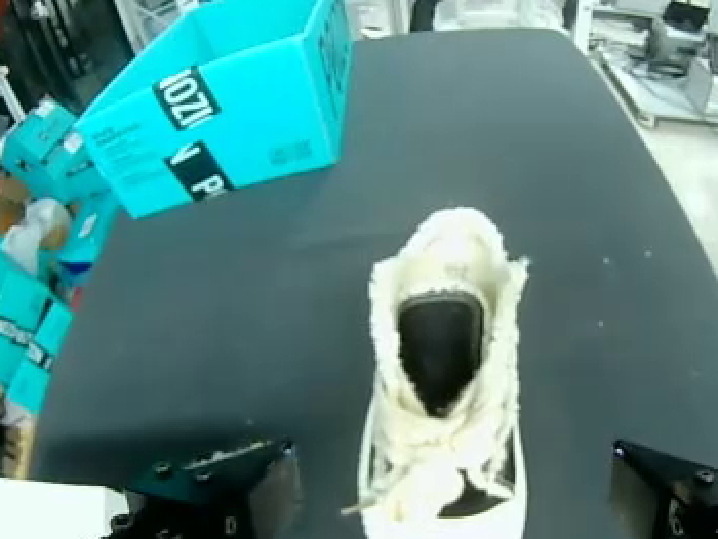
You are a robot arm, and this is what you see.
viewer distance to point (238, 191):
48.5 cm
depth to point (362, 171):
45.9 cm
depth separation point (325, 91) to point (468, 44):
20.5 cm
